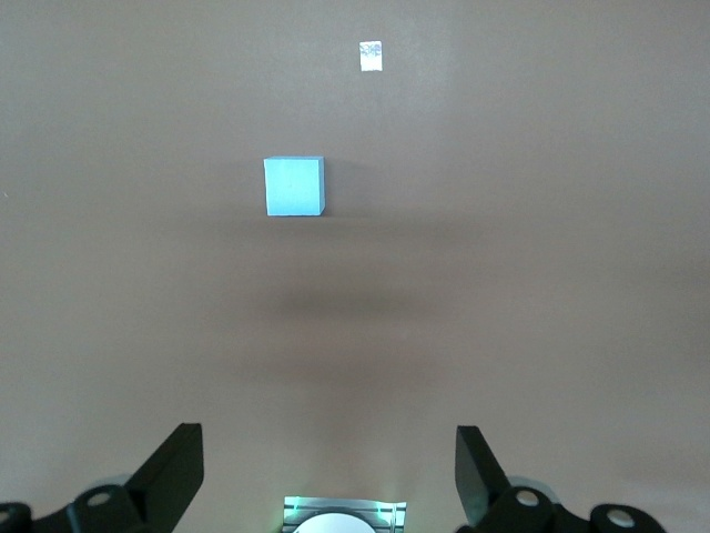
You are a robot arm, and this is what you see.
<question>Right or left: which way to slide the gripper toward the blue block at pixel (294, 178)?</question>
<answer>left</answer>
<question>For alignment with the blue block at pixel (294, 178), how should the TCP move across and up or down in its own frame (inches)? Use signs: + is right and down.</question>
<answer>-2.4, -5.4</answer>
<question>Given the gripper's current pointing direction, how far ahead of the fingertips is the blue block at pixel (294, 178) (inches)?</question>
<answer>12.7</answer>
